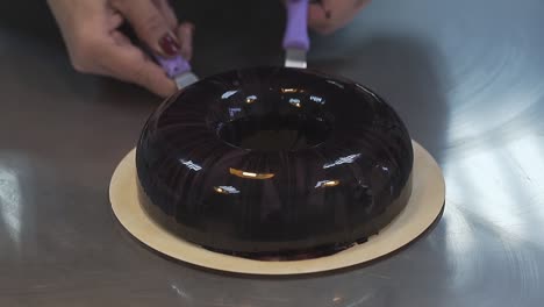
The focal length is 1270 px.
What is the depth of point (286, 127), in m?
0.985
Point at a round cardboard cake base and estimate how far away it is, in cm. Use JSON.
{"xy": [344, 258], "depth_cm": 88.9}
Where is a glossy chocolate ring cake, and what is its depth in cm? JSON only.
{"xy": [273, 163], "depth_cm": 87.9}
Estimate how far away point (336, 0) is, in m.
1.193
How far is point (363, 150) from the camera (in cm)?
90.0
